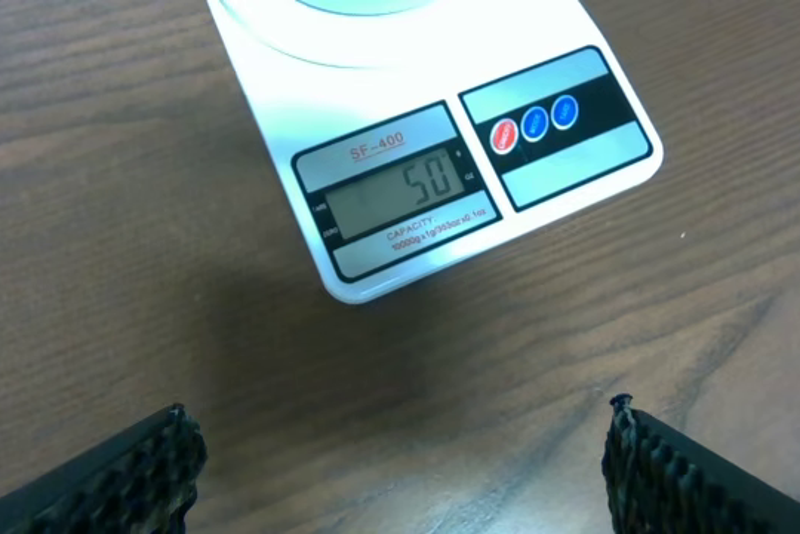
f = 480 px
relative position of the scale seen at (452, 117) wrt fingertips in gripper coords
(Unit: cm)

2.0 cm right, 4.1 cm up, 13.3 cm forward

